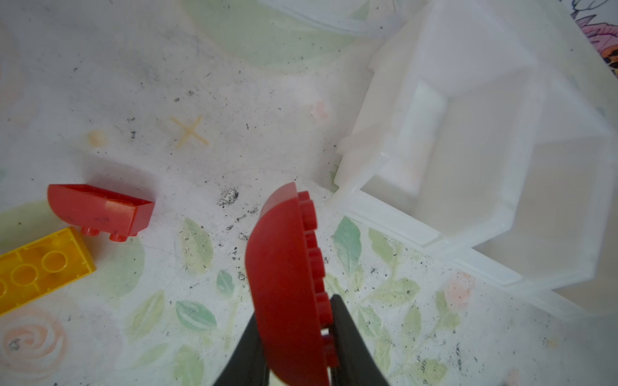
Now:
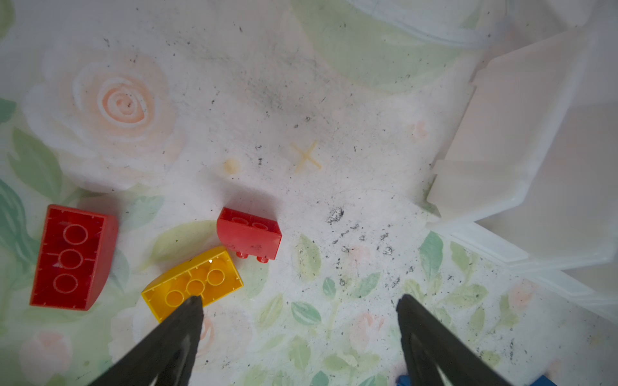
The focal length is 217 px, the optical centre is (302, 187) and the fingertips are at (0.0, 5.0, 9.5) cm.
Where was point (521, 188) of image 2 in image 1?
[386, 141]
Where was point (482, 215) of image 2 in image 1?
[364, 180]
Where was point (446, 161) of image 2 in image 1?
[347, 138]
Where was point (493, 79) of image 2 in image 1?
[385, 62]
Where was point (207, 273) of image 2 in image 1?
[42, 257]
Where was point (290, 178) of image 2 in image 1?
[171, 154]
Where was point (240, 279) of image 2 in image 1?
[88, 263]
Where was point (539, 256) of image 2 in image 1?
[448, 234]
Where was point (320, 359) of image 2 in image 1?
[217, 376]
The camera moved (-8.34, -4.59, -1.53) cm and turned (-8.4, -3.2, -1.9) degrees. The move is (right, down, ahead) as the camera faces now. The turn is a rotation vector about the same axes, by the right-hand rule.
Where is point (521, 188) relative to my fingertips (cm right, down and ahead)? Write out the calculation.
Match in image 1: (386, 141)
Lens distortion: small
Corrected for the turn = (386, 141) rotated by (8.4, 3.2, 1.9) degrees = (406, 108)
Parallax in x = 406 − 521 = -115 px
Pixels from centre = 406 − 302 = 104 px
Depth = (focal length × move right − pixels from centre × move ahead) ÷ parallax = (217 × (-8.34) − 104 × (-1.53)) ÷ (-115) = (-1809.78 − (-159.12)) ÷ (-115) = -1650.66 ÷ (-115) = 14.4 cm
Right of the camera = (x − centre x) × depth ÷ focal length = (521 − 302) × 14.4 ÷ 217 = 14.5 cm
Down from the camera = (y − centre y) × depth ÷ focal length = (188 − 187) × 14.4 ÷ 217 = 0.1 cm
From the fingertips = (right, down, depth) − fingertips = (14.5, 0.1, 14.4) − (0.0, 5.0, 9.5) = (14.5, -4.9, 4.9) cm
Would closing now pinch that exact spot? no
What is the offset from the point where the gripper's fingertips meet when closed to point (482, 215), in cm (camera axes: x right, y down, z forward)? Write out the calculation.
Match in image 1: (364, 180)
Lens distortion: small
Corrected for the turn = (364, 180) rotated by (8.4, 3.2, 1.9) degrees = (379, 150)
Parallax in x = 379 − 482 = -103 px
Pixels from centre = 379 − 302 = 77 px
Depth = (focal length × move right − pixels from centre × move ahead) ÷ parallax = (217 × (-8.34) − 77 × (-1.53)) ÷ (-103) = (-1809.78 − (-117.81)) ÷ (-103) = -1691.97 ÷ (-103) = 16.4 cm
Right of the camera = (x − centre x) × depth ÷ focal length = (482 − 302) × 16.4 ÷ 217 = 13.6 cm
Down from the camera = (y − centre y) × depth ÷ focal length = (215 − 187) × 16.4 ÷ 217 = 2.1 cm
From the fingertips = (right, down, depth) − fingertips = (13.6, 2.1, 16.4) − (0.0, 5.0, 9.5) = (13.6, -2.9, 6.9) cm
Would closing now pinch that exact spot? no
